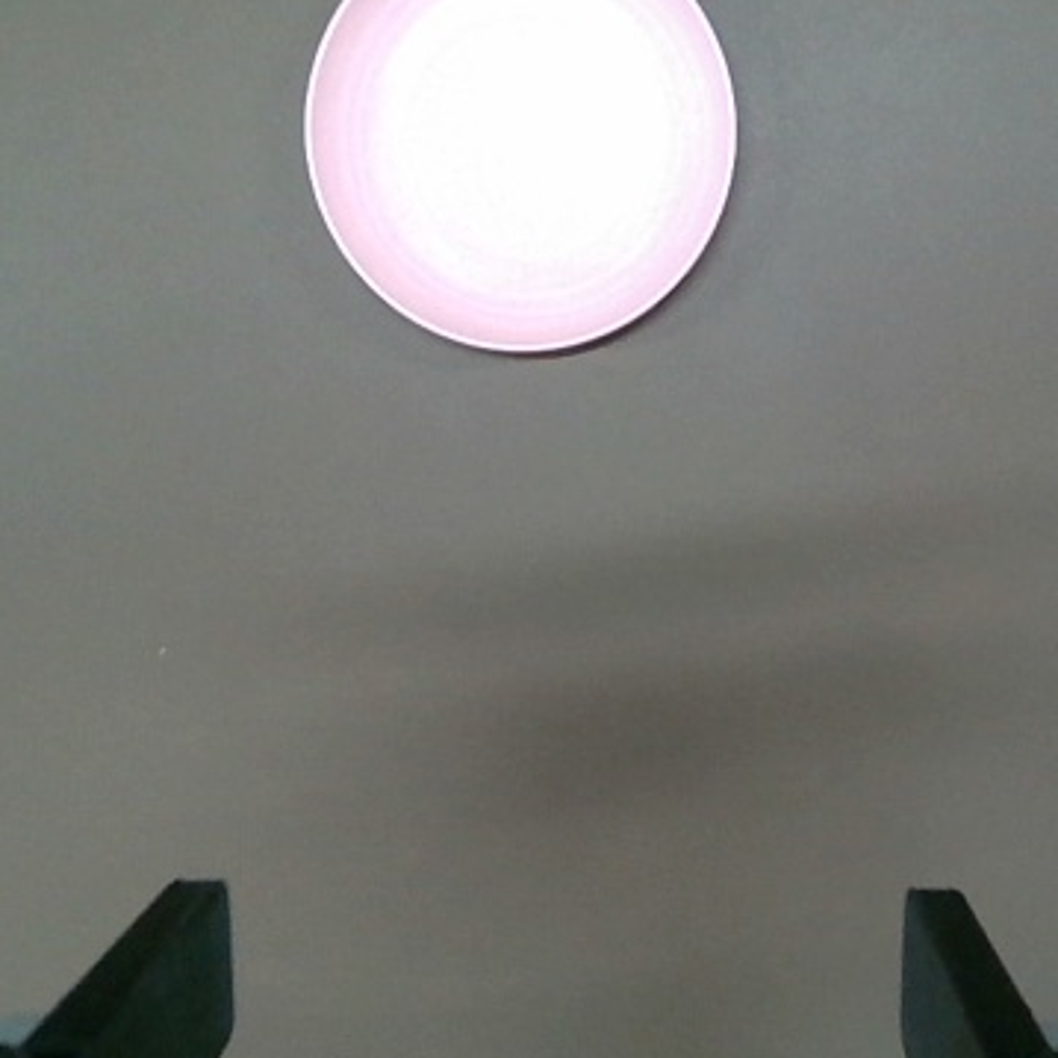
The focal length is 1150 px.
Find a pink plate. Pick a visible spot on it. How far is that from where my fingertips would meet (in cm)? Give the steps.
Where the fingertips would meet: at (571, 910), depth ≈ 16.4 cm
Pink plate: at (523, 131), depth ≈ 53.4 cm
Ahead = object depth - fingertip depth = 53.4 - 16.4 = 37.0 cm
Right of the fingertips ≈ -4.6 cm
Down from the fingertips ≈ -22.5 cm
Distance = √(ahead² + right² + down²) = √(37.0² + (-4.6)² + (-22.5)²) = 43.5 cm
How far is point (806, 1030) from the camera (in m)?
0.606
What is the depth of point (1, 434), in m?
0.574
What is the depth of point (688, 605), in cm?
57.4
